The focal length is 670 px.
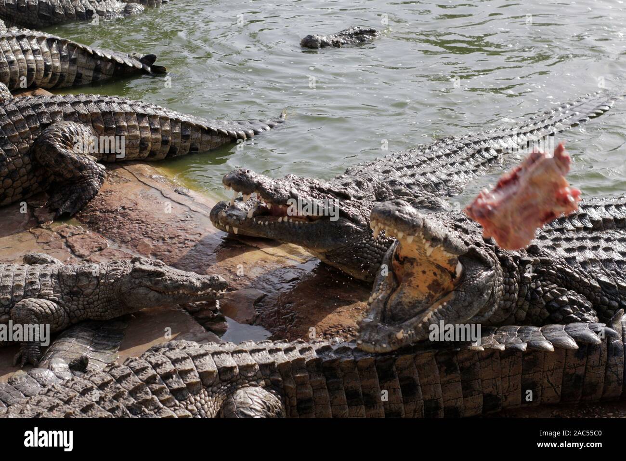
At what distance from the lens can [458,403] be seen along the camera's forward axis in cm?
393

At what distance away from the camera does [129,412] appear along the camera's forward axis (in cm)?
336

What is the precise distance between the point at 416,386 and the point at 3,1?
12070 millimetres

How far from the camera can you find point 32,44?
371 inches

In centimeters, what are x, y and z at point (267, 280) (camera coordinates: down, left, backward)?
(40, 36, -534)

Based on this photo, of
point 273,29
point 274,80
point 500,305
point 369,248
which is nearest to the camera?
point 500,305

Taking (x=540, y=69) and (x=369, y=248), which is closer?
(x=369, y=248)

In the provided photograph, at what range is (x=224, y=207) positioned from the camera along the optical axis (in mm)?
5586

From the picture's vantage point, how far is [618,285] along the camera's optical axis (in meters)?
4.82

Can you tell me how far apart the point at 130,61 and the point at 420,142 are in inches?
196

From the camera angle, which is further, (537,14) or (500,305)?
(537,14)

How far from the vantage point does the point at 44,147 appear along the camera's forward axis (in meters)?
6.71

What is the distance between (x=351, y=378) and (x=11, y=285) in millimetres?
2673

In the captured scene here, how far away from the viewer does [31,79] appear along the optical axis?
30.7 feet

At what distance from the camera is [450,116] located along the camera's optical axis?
9.44 metres

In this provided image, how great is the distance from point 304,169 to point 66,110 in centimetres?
268

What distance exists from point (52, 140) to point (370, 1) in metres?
9.91

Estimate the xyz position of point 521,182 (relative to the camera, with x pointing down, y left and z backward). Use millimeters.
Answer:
(-266, -1143, -3688)

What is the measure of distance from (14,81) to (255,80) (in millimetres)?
3537

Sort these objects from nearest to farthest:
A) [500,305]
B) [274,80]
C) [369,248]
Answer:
[500,305] → [369,248] → [274,80]

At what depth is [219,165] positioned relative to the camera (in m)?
8.10

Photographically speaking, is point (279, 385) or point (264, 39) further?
point (264, 39)
